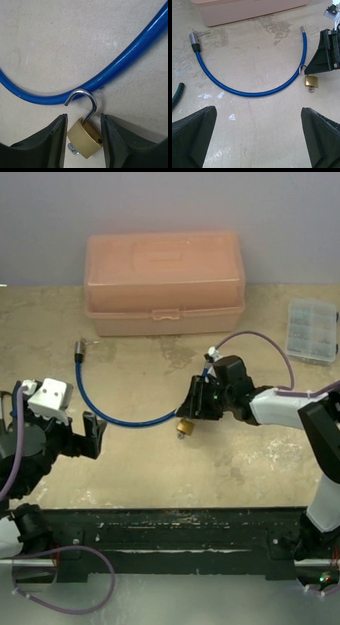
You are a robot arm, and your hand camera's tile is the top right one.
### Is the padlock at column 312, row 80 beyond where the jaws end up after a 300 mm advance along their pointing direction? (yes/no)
No

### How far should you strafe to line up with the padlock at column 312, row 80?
Right: 5.6 in

